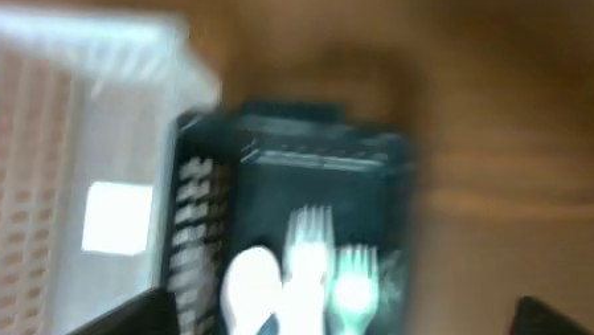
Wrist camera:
How far left/right must the TCP travel to sit in line with the white spoon located at (253,276)?
a. 5.9 cm right b. 5.9 cm left
Answer: b.
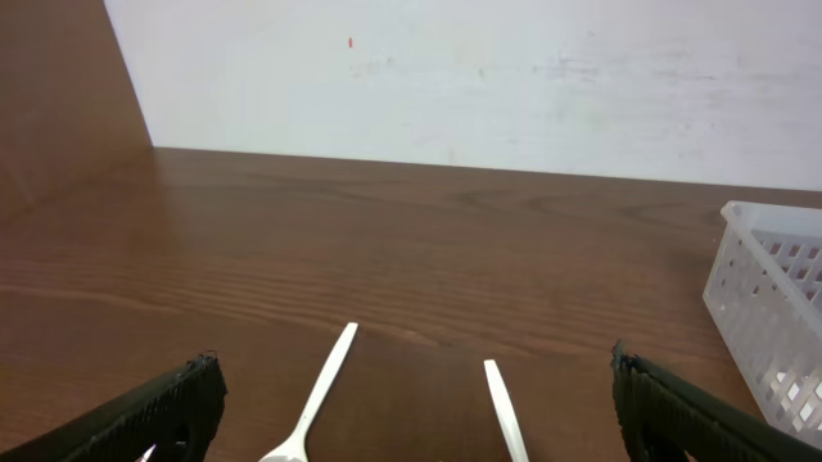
How far left/right must the TCP travel to sit in line with the white strip located at (504,406)?
a. 6.1 cm left b. 6.1 cm right
Answer: b.
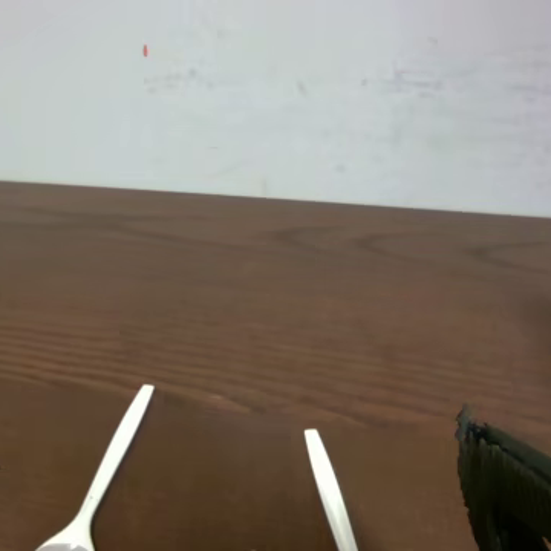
How far left/right must the TCP travel to sit in line with the white strip located at (331,496)?
a. 6.1 cm right b. 6.1 cm left
Answer: a.
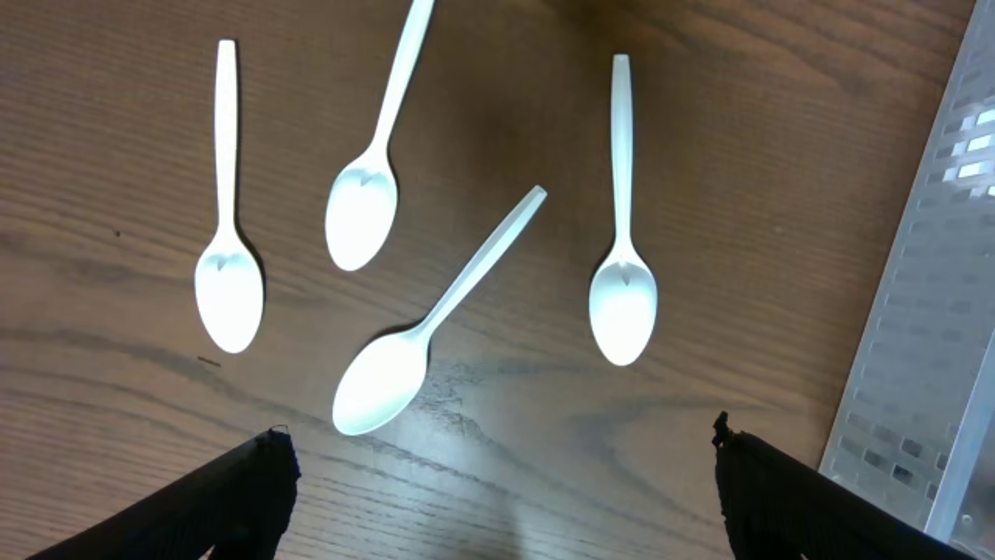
How far left/right must the TCP travel to sit in line with the white spoon located at (226,277)?
a. 15.0 cm right b. 15.0 cm left
Answer: b.
